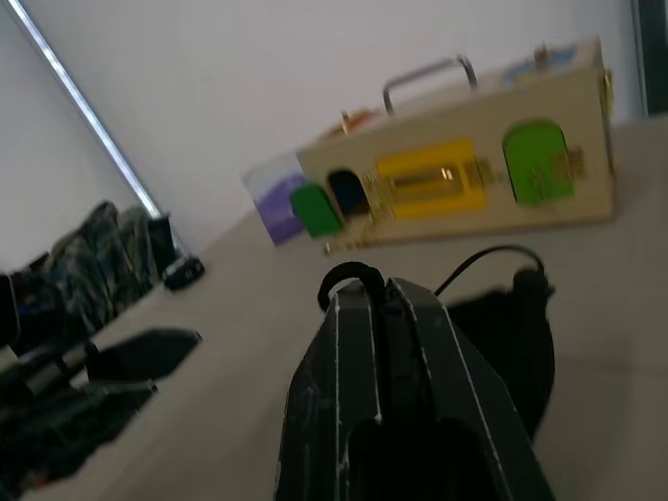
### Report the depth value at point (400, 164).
About 0.402 m from the camera.

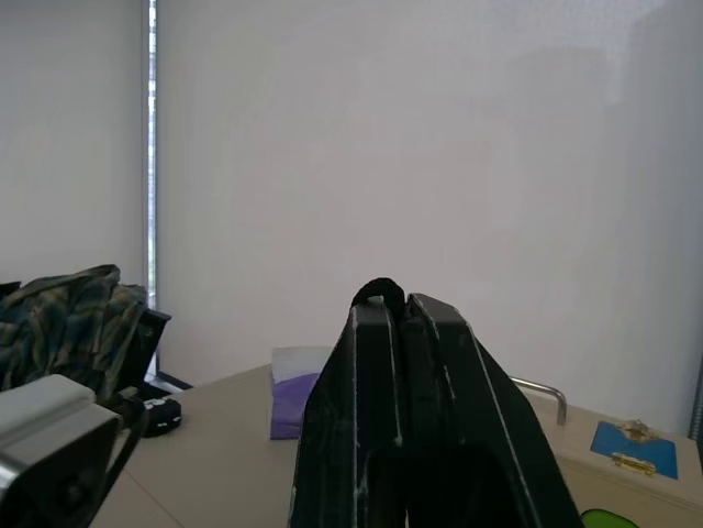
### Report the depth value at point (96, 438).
About 0.137 m from the camera.

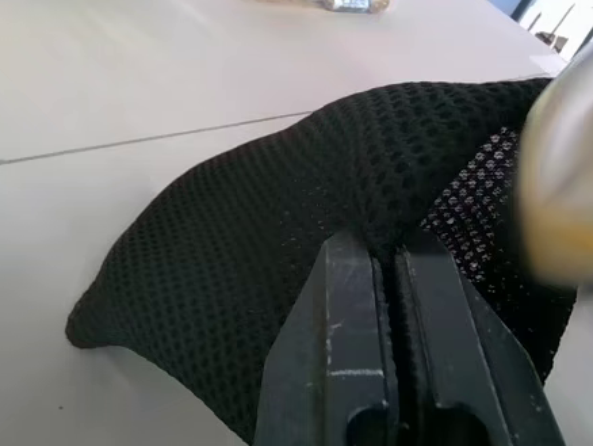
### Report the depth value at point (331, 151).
About 0.109 m from the camera.

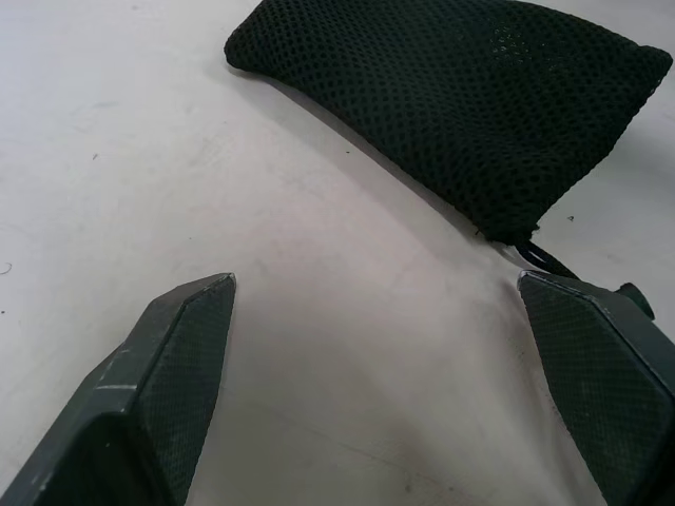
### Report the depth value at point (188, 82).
About 0.149 m from the camera.

